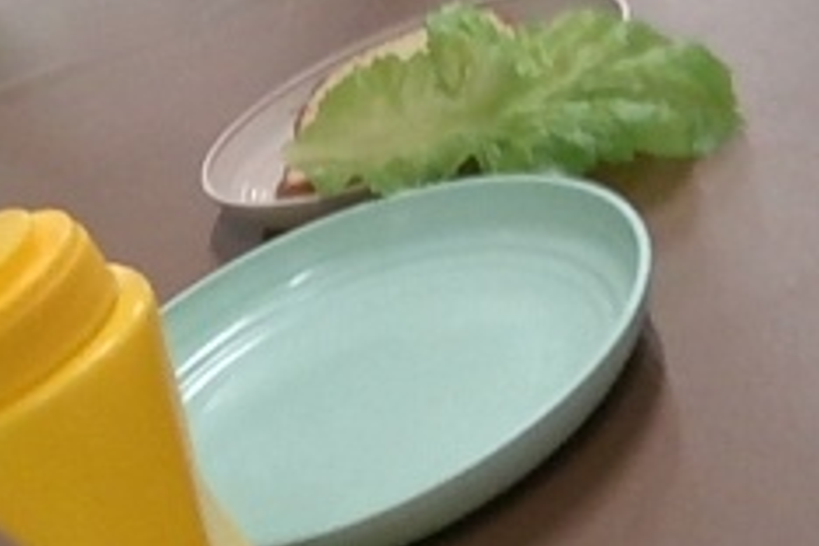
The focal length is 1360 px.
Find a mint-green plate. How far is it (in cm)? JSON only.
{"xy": [393, 358], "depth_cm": 44.1}
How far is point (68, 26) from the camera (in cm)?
120.9
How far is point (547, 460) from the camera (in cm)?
36.6
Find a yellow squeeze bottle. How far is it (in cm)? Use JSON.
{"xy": [19, 358], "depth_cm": 19.9}
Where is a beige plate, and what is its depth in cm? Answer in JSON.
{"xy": [246, 166], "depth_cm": 63.1}
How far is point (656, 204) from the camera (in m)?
0.47
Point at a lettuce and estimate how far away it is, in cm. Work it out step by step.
Position in the image: (589, 89)
Opposite edges: (318, 107), (726, 69)
Apparent size = √((726 - 318)² + (107 - 69)²) = 410 px
Actual size ≈ 15.2 cm
Distance = focal length · actual size / apparent size = 1360 · 15.2 / 410 = 50.4 cm
